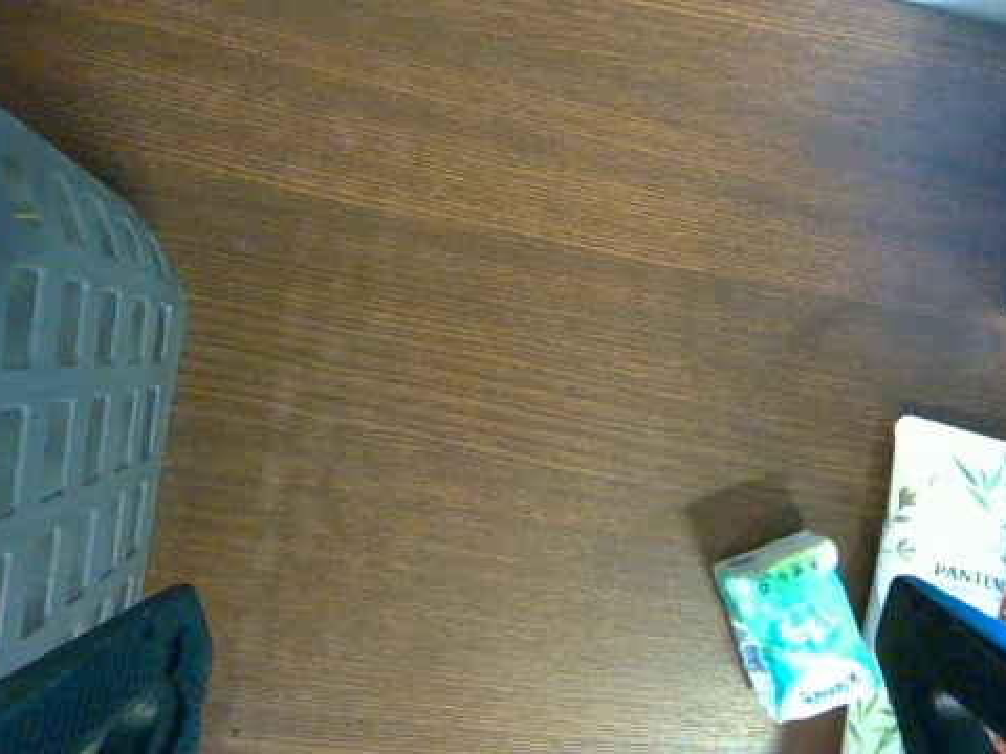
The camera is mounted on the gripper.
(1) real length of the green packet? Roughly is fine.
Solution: Approx. 8 cm.
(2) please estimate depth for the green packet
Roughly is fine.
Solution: Approx. 30 cm.
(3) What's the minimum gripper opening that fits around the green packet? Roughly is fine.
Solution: Approx. 5 cm.
